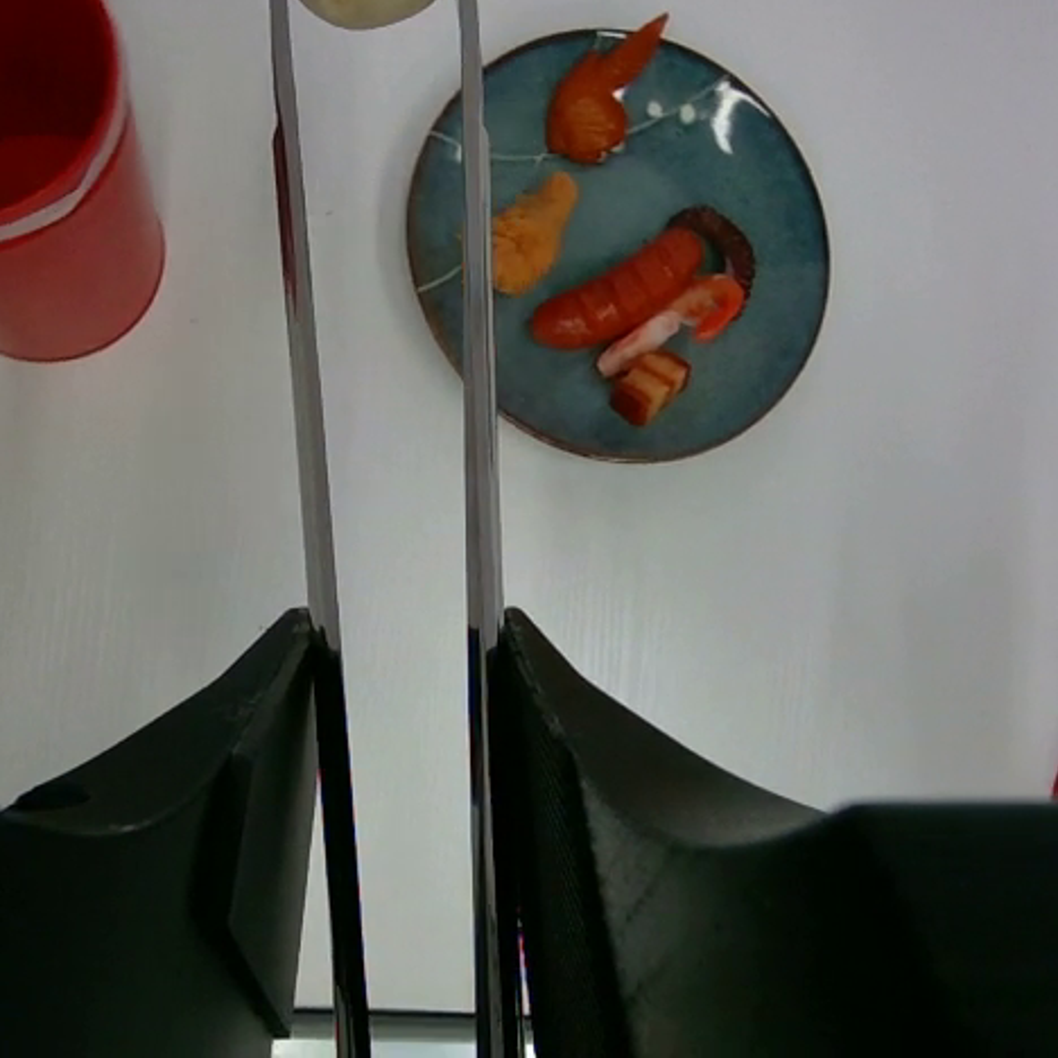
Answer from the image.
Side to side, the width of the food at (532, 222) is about 31 millimeters.
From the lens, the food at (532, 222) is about 392 millimeters away.
